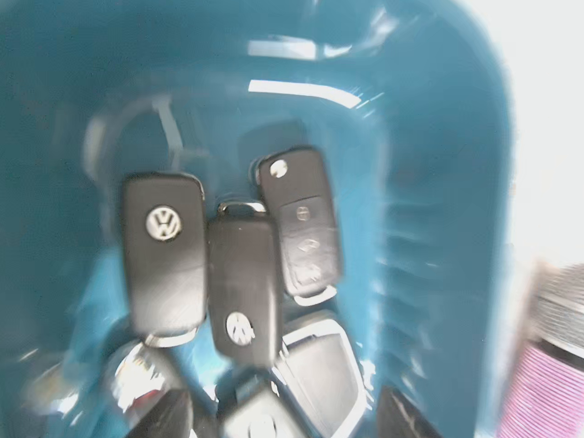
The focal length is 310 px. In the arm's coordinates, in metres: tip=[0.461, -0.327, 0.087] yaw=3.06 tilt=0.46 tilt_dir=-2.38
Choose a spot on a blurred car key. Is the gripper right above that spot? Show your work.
Blurred car key: pixel (266, 433)
Where the gripper would land: (262, 348)
Offset right in the picture ≈ 0.005 m
Offset up in the picture ≈ -0.047 m
Picture right, in the arm's axes = (cos(yaw), sin(yaw)) = (cos(3.06), sin(3.06)) = (-0.997, 0.082)
Picture up, in the arm's axes = (-sin(yaw), cos(yaw)) = (-0.082, -0.997)
Move = offset right × picture right + offset up × picture up = 0.005 × (-0.997, 0.082) + (-0.047) × (-0.082, -0.997) = (-0.001, 0.047) m
New position = tip + move = (0.461, -0.327) + (-0.001, 0.047) = (0.460, -0.280) m
Distance to move = √((-0.001)² + 0.047²) = 0.047 m
Lined up (within 0.02 m)? 0.047 ≥ 0.02, so no
